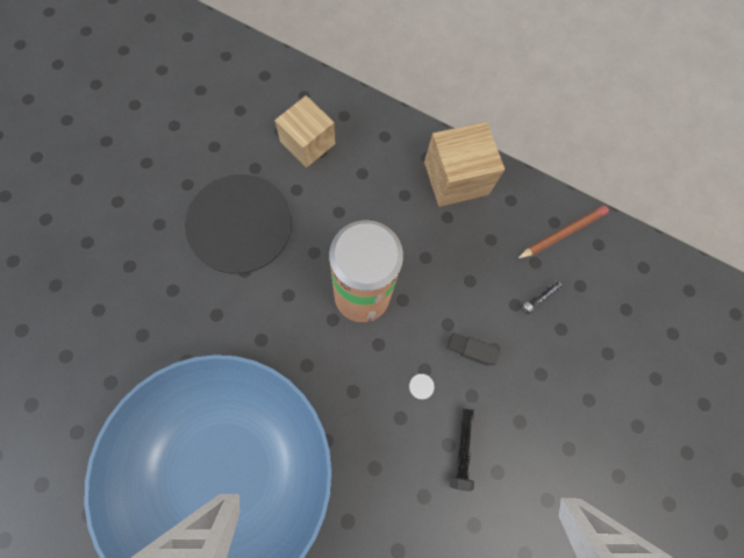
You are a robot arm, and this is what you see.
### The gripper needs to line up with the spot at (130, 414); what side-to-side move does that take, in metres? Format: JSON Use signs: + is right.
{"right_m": -0.204}

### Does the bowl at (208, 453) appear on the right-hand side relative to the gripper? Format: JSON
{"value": false}

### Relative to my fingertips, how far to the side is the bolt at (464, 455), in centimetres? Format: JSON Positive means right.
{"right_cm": 7.8}

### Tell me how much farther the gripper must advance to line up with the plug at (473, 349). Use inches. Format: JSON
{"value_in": 13.1}

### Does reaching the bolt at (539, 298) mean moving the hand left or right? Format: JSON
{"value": "right"}

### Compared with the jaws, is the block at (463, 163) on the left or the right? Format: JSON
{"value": "right"}

